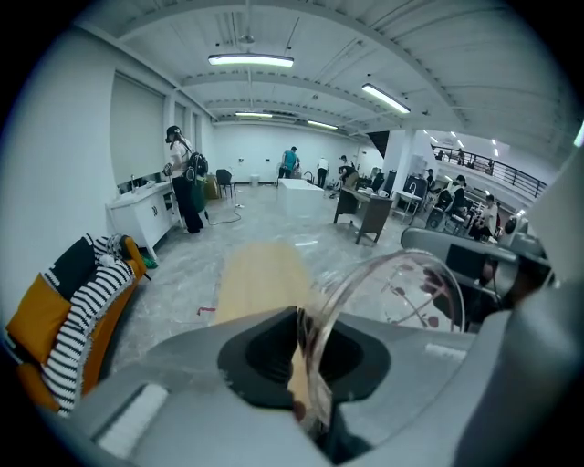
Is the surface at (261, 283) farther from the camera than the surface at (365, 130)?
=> no
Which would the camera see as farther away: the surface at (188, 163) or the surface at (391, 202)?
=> the surface at (391, 202)
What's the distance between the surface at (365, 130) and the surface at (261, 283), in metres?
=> 5.70 m
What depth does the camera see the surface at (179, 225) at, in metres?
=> 2.04 m
